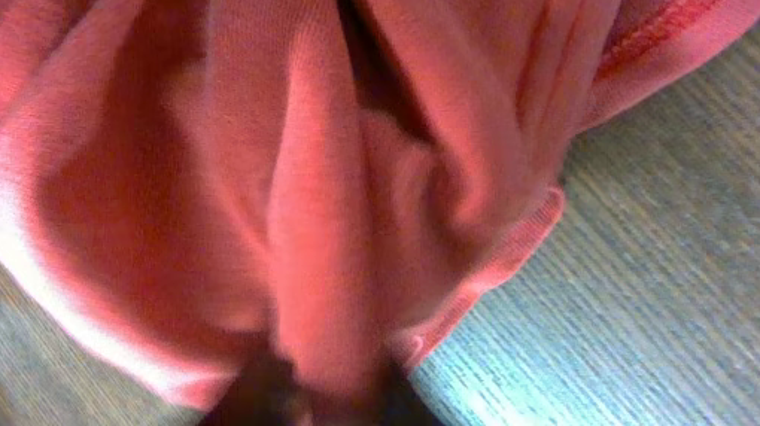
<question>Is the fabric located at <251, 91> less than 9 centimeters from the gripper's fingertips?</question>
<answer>yes</answer>
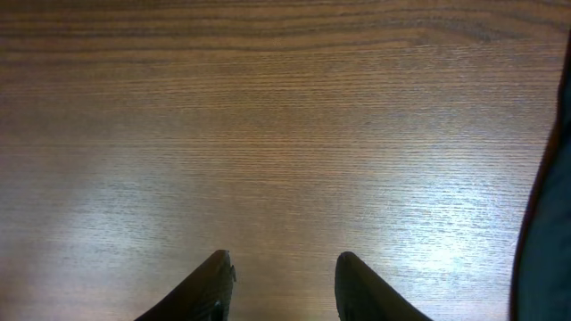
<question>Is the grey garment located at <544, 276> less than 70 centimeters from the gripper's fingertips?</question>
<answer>yes</answer>
